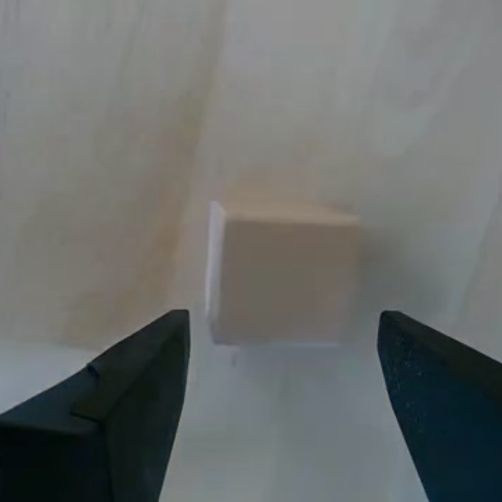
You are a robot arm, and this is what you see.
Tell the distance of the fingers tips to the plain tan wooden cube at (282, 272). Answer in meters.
0.016 m
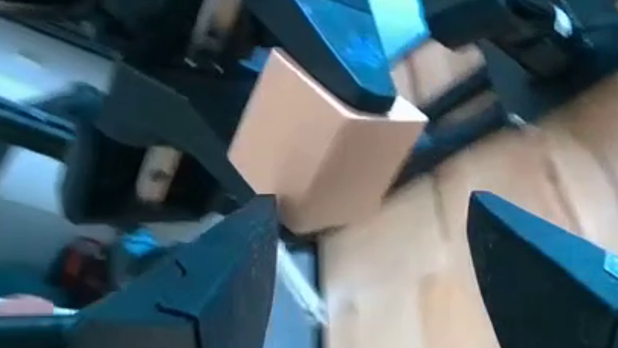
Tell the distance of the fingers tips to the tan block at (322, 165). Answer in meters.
0.017 m
